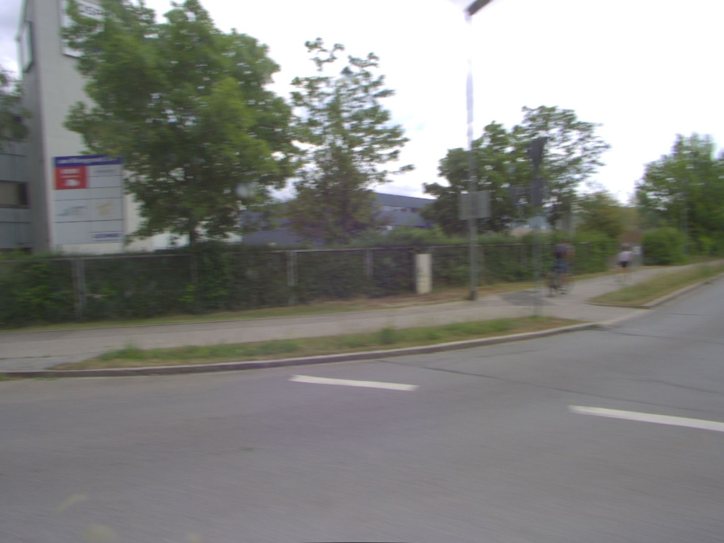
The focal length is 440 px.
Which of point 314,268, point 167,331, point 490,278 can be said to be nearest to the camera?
point 167,331

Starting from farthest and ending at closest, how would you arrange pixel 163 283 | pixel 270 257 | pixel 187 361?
pixel 270 257
pixel 163 283
pixel 187 361

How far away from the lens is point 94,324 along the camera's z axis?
10.8 meters

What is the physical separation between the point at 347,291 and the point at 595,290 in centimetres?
908

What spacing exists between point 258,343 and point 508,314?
6.15m

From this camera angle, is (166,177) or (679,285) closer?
(166,177)

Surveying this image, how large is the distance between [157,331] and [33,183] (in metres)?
26.2

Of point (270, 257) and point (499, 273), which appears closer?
point (270, 257)

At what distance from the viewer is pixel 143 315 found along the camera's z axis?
12130 millimetres

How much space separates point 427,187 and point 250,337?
1674 cm

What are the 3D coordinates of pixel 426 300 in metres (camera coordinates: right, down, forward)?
(2.07, 0.90, 14.36)

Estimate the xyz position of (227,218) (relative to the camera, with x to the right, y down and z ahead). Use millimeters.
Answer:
(-4582, -1739, 15137)

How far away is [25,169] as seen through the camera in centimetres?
3017

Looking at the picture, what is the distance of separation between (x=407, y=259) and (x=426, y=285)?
1213 millimetres

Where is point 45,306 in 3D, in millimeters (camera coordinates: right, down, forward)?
(-8323, 889, 11508)

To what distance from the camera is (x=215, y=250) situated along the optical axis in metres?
12.8

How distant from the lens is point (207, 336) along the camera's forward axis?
8.75m

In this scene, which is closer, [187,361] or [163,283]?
[187,361]

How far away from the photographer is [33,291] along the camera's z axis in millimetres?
11409

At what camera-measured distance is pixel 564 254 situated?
46.3ft

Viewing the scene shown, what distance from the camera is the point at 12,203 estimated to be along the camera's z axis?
2975cm

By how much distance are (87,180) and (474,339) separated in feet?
37.3

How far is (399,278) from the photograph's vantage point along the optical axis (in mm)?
16781
